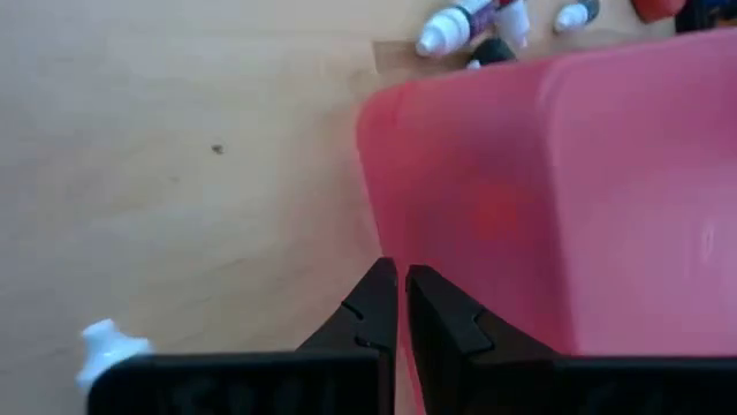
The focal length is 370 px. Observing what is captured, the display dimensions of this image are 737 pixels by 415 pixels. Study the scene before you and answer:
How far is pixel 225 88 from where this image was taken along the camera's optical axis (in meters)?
0.111

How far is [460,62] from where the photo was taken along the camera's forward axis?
18.2 centimetres

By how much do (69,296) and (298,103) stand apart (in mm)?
83

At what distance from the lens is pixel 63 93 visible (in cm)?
8.7

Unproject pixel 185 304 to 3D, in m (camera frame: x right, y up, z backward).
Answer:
(-0.051, -0.026, -0.103)

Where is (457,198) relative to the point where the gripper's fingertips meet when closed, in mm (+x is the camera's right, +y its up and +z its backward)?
(15, 23, -1)

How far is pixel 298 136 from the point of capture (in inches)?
4.97

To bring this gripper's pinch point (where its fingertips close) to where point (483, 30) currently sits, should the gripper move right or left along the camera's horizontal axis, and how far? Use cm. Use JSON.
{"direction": "right", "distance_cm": 4.4}

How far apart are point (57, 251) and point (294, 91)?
0.079 meters

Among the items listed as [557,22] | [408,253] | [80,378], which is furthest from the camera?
[557,22]

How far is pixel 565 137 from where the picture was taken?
92 mm

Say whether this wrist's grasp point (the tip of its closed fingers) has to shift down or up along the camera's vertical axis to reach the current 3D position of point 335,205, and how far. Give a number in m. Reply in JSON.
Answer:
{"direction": "up", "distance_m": 0.021}

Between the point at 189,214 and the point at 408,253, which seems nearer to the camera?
the point at 189,214

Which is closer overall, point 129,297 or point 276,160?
point 129,297

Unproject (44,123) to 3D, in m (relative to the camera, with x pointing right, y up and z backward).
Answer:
(-0.075, 0.020, -0.085)

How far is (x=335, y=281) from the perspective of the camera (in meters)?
0.134

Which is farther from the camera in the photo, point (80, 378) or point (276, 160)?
point (276, 160)

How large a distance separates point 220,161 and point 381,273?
0.191ft

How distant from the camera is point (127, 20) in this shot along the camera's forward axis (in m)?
0.096

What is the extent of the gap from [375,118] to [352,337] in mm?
89

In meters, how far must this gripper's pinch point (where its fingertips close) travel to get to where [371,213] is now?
0.041

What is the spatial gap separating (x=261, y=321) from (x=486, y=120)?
0.292 ft

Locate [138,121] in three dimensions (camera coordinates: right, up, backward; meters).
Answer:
(-0.061, 0.023, -0.097)

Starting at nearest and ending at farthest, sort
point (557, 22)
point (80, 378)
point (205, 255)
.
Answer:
1. point (80, 378)
2. point (205, 255)
3. point (557, 22)

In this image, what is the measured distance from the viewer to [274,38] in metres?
0.122

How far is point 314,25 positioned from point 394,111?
4.2cm

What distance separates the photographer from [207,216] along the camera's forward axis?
107mm
